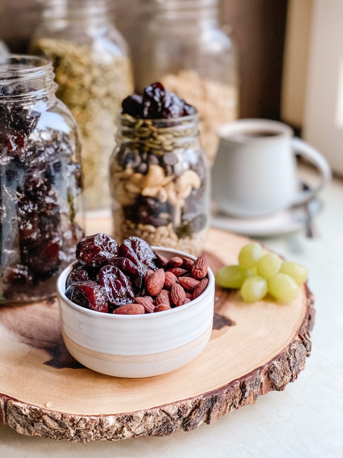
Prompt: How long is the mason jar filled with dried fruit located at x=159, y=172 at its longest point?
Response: 13.8 centimetres

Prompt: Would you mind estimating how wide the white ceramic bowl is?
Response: 10.4 centimetres

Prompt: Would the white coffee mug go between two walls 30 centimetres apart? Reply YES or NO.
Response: YES

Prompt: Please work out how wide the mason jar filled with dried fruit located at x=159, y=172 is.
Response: 8.2 centimetres

